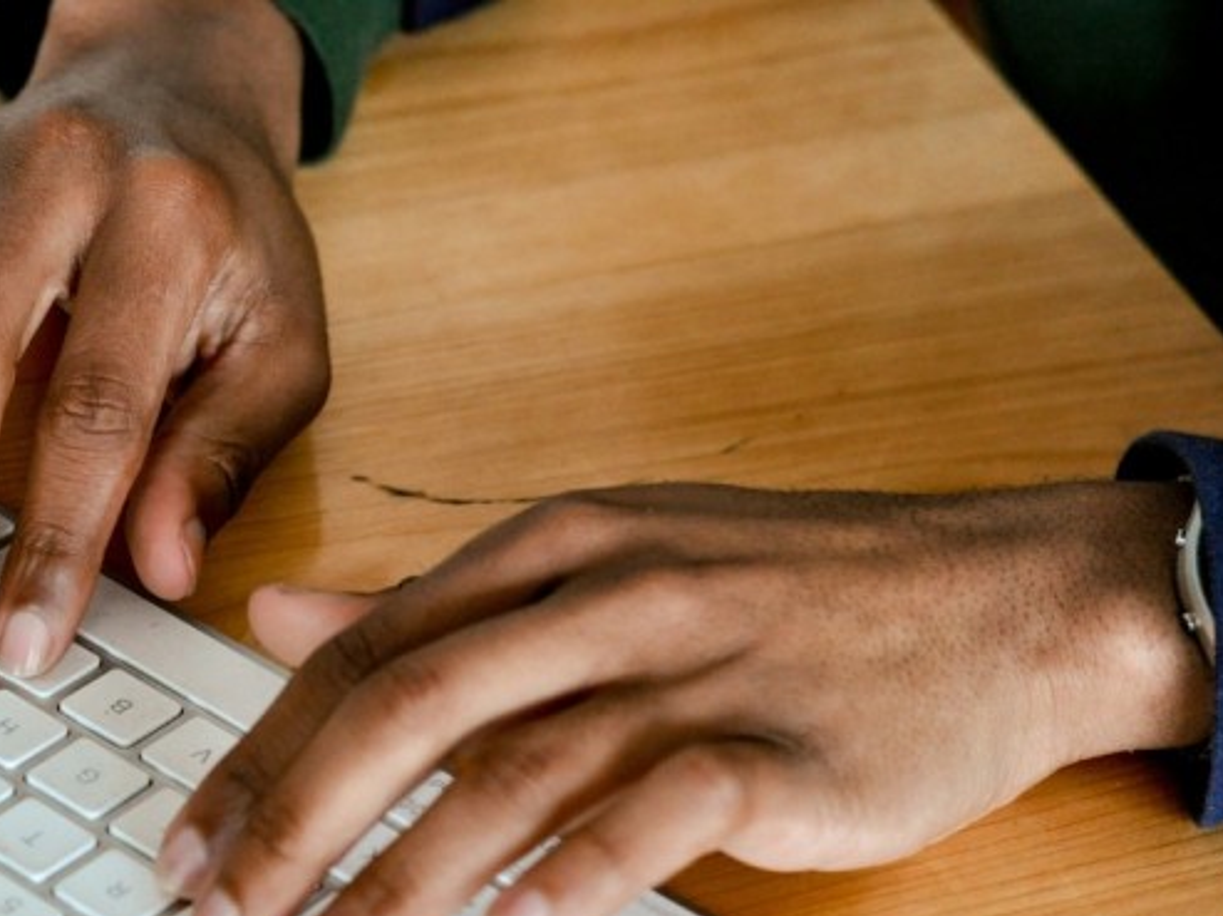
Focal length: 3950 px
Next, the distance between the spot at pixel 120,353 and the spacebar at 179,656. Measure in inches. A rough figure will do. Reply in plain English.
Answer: Around 3 in.
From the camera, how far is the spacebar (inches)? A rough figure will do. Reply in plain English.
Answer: About 29 in.
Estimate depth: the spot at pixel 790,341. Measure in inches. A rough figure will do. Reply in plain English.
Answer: I'd say 33 in.
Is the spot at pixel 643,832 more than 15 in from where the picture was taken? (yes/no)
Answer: yes
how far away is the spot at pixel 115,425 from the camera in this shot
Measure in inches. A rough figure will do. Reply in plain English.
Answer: Approximately 30 in.
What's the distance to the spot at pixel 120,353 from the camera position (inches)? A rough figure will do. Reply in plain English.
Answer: 30 in, roughly.
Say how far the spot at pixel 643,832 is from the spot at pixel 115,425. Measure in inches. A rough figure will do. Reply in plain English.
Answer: I get 6 in.
